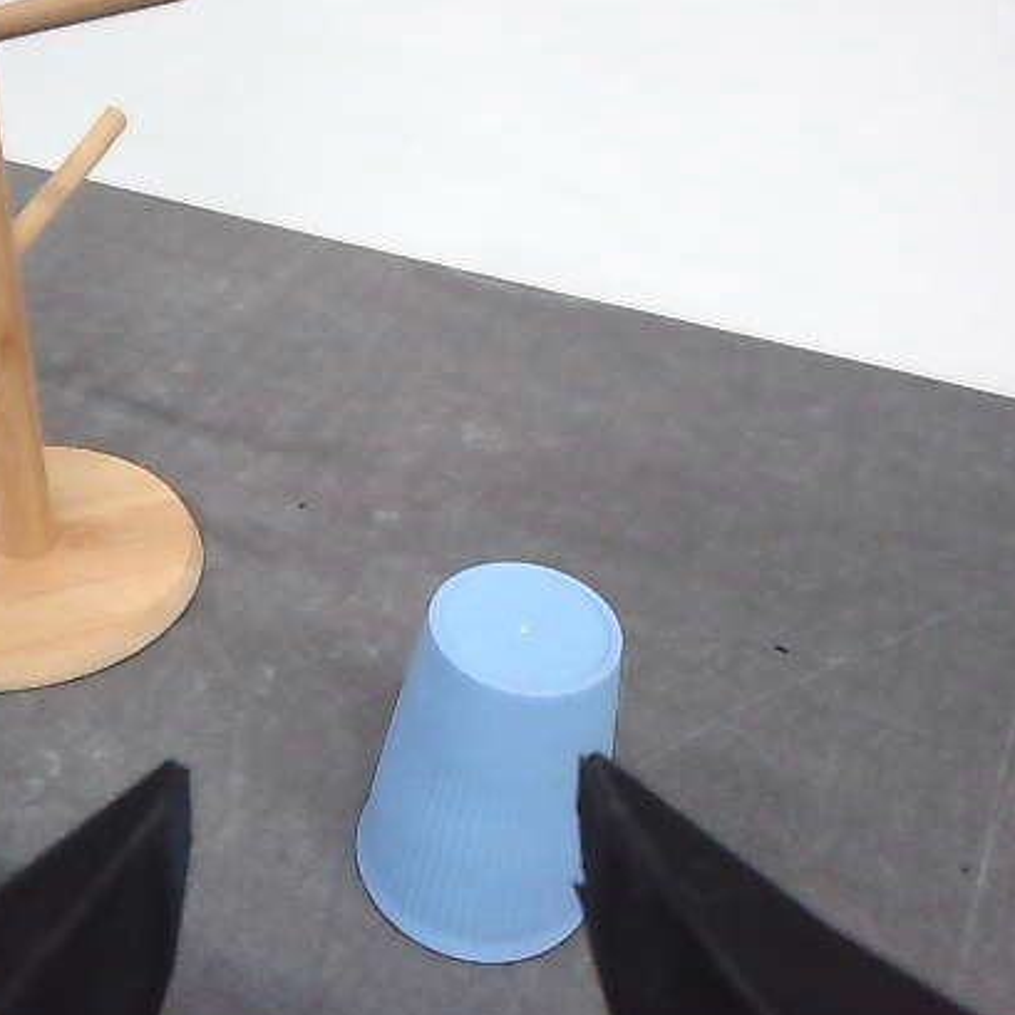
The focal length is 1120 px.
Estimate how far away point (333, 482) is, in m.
0.55
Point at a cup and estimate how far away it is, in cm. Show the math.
Location: (470, 864)
Endpoints: (453, 957), (528, 565)
Span in pixels = sqrt((528 - 453)^2 + (957 - 565)^2) = 399 px
True span ≈ 12.7 cm
Distance from the camera = focal length * true span / span in pixels = 1120 * 12.7 / 399 = 35.6 cm
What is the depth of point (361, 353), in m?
0.65
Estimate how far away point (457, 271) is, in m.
0.75
